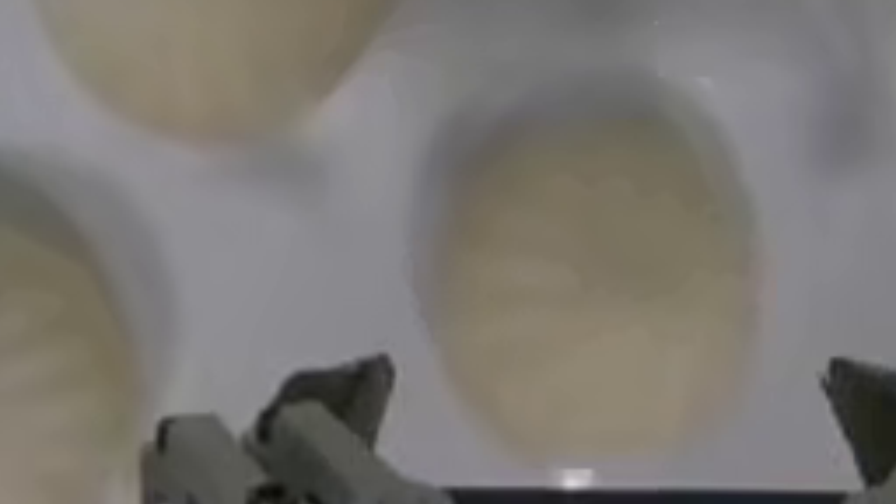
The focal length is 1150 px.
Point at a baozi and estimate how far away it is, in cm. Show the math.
Pixel: (589, 278)
Endpoints: (593, 120), (593, 460)
Span in pixels = 460 - 120 = 340 px
Actual span ≈ 8.5 cm
Distance from the camera = focal length · actual span / span in pixels = 1150 · 8.5 / 340 = 28.8 cm
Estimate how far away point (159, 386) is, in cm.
27.0
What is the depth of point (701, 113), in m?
0.294
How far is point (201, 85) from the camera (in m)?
0.276
